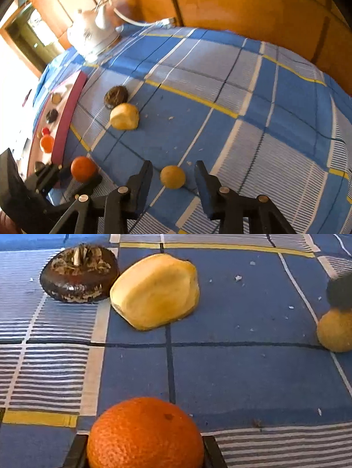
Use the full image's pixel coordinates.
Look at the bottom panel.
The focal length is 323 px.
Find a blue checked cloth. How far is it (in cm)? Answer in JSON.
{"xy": [250, 320], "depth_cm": 17.9}
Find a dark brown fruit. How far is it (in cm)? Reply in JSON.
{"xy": [80, 273], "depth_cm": 17.8}
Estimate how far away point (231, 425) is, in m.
0.133
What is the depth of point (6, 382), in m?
0.149
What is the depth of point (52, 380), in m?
0.151
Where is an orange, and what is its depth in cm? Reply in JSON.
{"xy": [146, 454], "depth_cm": 9.0}
